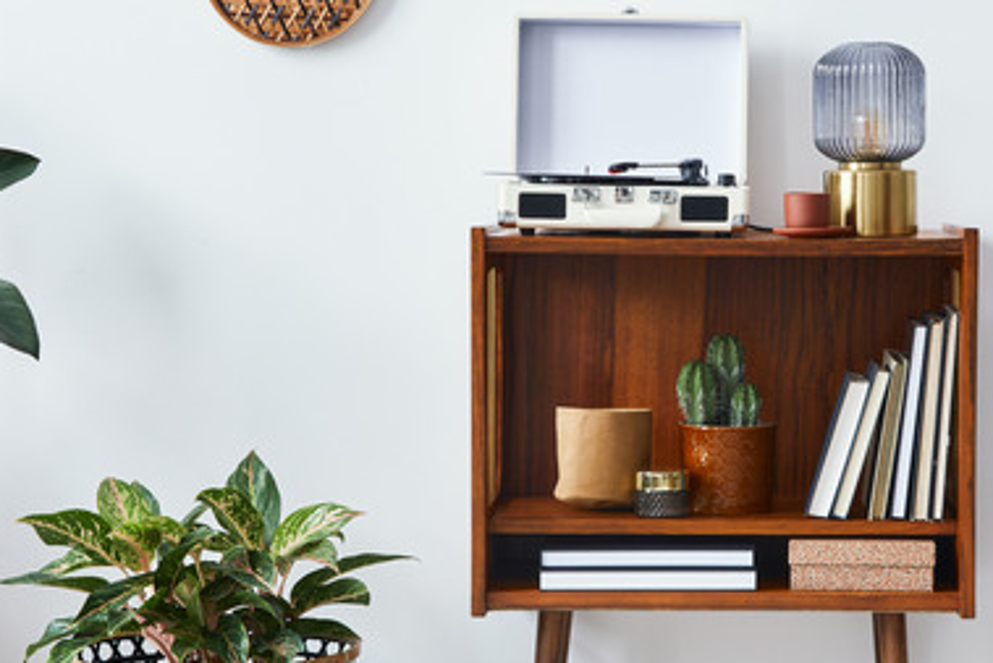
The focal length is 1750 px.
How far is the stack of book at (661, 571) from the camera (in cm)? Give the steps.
Endpoints: (538, 570), (755, 567)
Actual size ≈ 30.7 cm
Size in pixels = sqrt((755 - 538)^2 + (570 - 567)^2) = 217 px
Depth = focal length * actual size / size in pixels = 1750 * 30.7 / 217 = 247.6 cm
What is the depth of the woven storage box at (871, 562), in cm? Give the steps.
Endpoints: (788, 565), (935, 565)
Actual size ≈ 20.8 cm
Size in pixels = 935 - 788 = 147 px
Depth = focal length * actual size / size in pixels = 1750 * 20.8 / 147 = 247.6 cm
